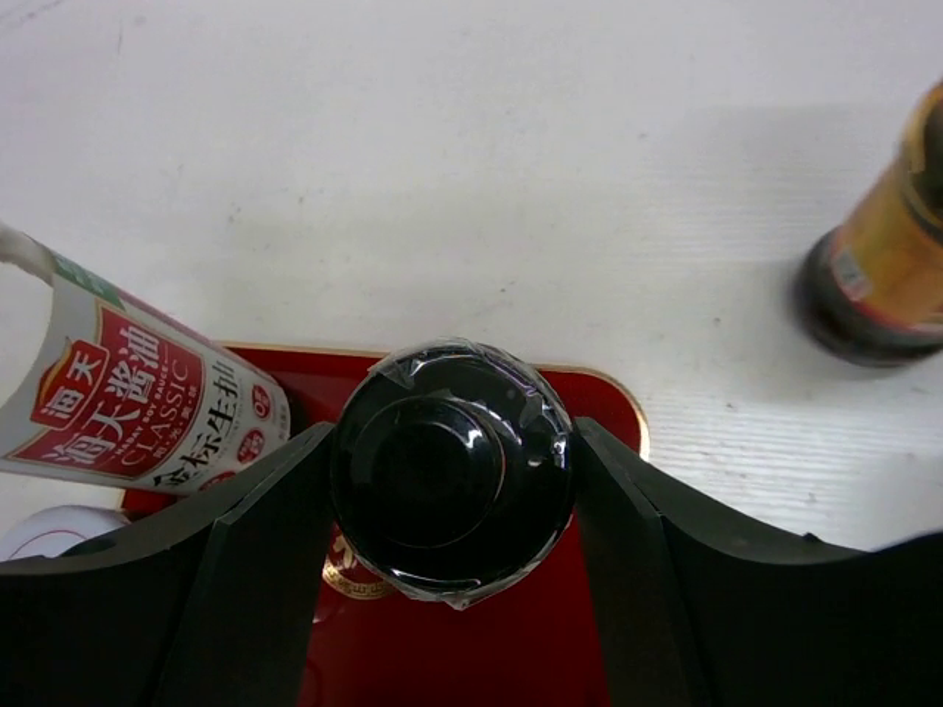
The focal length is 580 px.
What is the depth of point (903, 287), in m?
0.195
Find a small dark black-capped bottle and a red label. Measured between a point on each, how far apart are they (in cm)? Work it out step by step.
Small dark black-capped bottle: pixel (450, 479), depth ≈ 12.2 cm
Red label: pixel (133, 391), depth ≈ 16.9 cm
Gap in the image plane ≈ 9.6 cm
Depth gap = 16.9 - 12.2 = 4.7 cm
Distance = √(gap in the image plane² + depth gap²) = √(9.6² + 4.7²) = 10.7 cm
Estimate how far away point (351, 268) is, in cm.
31.4
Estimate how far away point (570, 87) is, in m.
0.327
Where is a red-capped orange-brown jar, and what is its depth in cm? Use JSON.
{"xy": [884, 265], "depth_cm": 19.8}
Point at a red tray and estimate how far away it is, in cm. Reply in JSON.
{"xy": [597, 398], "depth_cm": 25.7}
